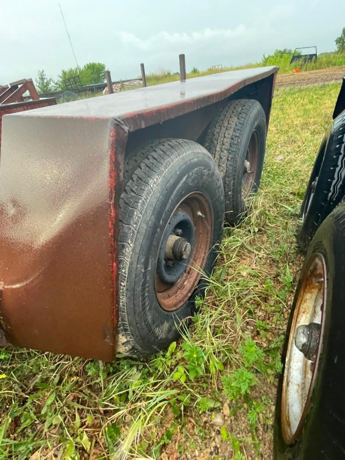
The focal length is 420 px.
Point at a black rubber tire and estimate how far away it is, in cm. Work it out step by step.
Pixel: (147, 229)
Opposite edges: (136, 354), (176, 140)
Size in pixels = sqrt((176 - 136)**2 + (354 - 140)**2) = 218 px
Real size ~ 70.0 cm
Distance from the camera = focal length * real size / size in pixels = 420 * 70.0 / 218 = 134.9 cm
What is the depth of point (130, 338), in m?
1.323
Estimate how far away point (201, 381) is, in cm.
148.7
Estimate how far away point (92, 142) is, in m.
1.168
